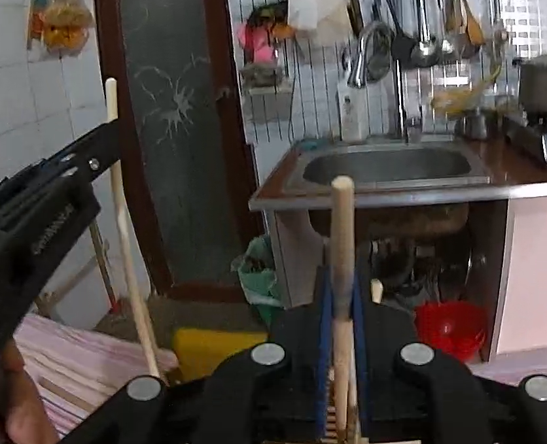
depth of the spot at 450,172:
0.950 m
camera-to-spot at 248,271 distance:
1.413 m
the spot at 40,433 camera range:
0.132 m
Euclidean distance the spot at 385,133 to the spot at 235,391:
1.364 m
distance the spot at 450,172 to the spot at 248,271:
0.769 m
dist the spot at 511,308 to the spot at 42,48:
2.025 m
